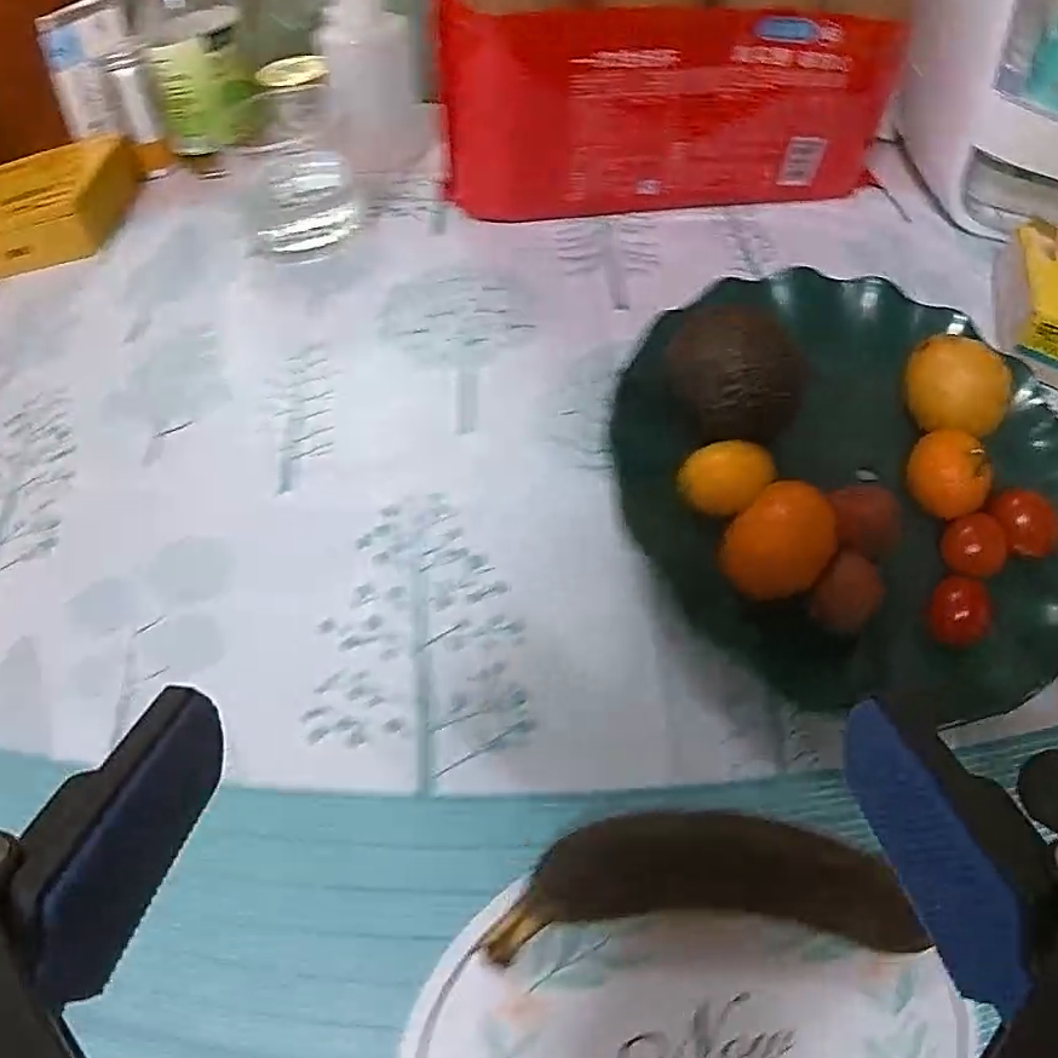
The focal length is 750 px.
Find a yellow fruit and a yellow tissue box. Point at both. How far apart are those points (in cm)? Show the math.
Yellow fruit: pixel (720, 476), depth ≈ 28.4 cm
Yellow tissue box: pixel (47, 208), depth ≈ 40.6 cm
Offset in the image plane ≈ 44.2 cm
Depth offset = 40.6 - 28.4 = 12.2 cm
Total distance = sqrt(offset in the image plane^2 + depth offset^2) = sqrt(44.2^2 + 12.2^2) = 45.9 cm
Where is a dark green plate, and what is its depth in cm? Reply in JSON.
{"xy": [862, 328], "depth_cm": 35.5}
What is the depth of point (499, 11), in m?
0.30
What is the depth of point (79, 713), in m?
0.26
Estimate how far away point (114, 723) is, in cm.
25.8
